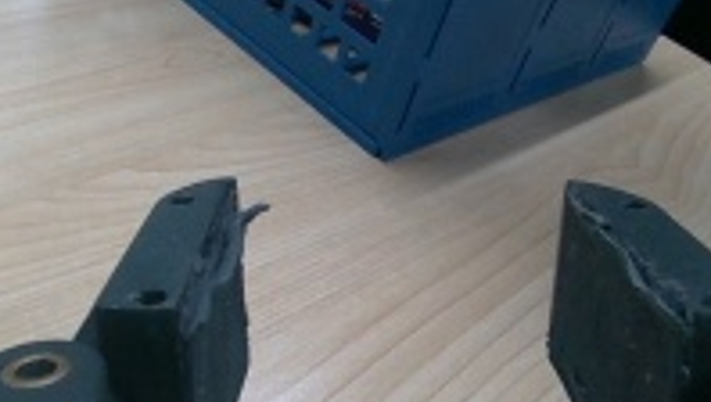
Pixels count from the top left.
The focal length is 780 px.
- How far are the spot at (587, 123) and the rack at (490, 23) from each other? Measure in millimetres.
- 119mm
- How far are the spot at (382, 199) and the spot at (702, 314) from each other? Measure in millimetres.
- 236mm
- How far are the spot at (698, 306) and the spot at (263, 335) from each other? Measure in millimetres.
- 176mm
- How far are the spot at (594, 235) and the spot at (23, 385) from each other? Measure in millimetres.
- 67mm
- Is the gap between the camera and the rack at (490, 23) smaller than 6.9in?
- Nope
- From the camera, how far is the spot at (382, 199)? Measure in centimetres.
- 31.0cm
